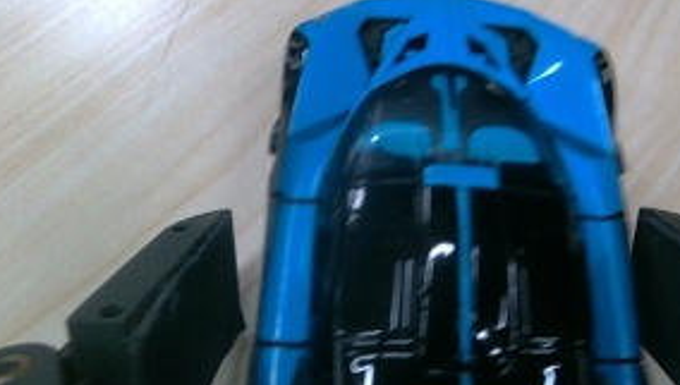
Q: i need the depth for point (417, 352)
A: Around 6.6 cm.
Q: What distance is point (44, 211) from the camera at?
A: The camera is 12.0 cm from point (44, 211).
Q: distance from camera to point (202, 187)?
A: 12.1 cm, roughly.
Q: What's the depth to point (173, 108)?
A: The camera is 13.1 cm from point (173, 108).
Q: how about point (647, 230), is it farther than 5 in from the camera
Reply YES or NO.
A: NO
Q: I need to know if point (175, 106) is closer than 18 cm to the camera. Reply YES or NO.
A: YES
